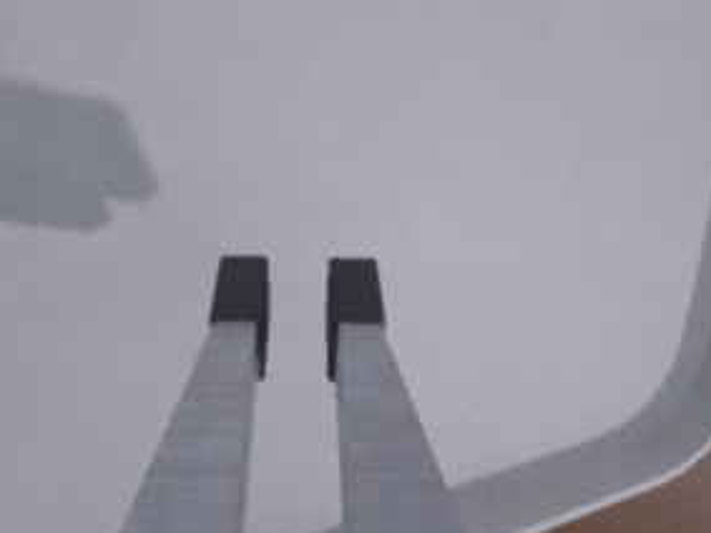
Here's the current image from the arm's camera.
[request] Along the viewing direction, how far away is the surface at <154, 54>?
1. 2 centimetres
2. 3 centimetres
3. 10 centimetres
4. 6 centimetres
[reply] 3
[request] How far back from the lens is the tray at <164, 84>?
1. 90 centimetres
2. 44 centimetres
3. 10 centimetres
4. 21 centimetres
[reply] 3
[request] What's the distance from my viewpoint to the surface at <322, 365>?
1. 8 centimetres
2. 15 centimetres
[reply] 2
